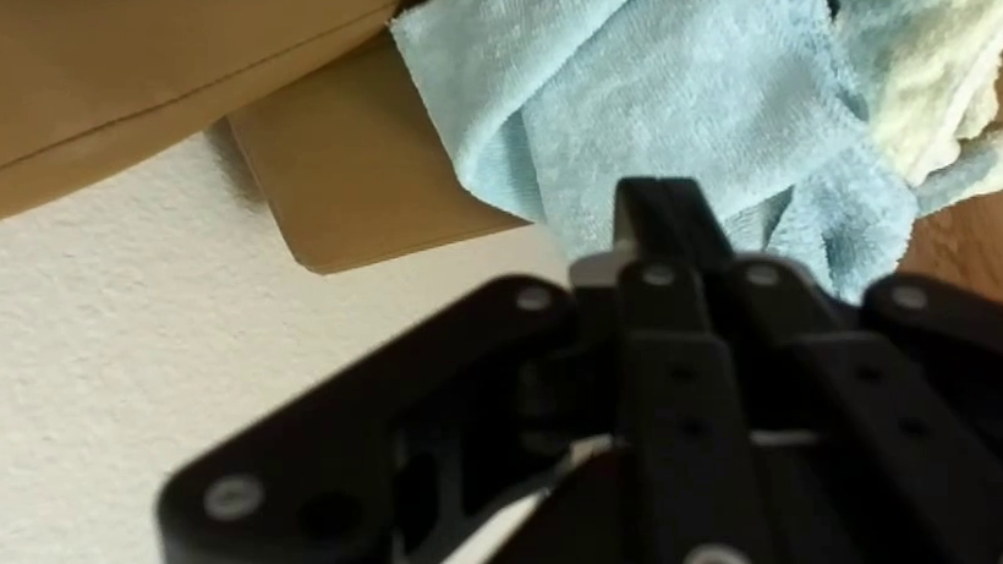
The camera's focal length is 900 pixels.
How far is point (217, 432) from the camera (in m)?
0.44
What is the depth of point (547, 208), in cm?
32.1
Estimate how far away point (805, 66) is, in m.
0.28
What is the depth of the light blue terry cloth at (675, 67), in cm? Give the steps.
Real span ≈ 13.8 cm
Edge pixels: (439, 134), (828, 25)
Span in pixels = √((828 - 439)² + (134 - 25)²) = 404 px
Depth = focal length × real span / span in pixels = 900 × 13.8 / 404 = 30.7 cm
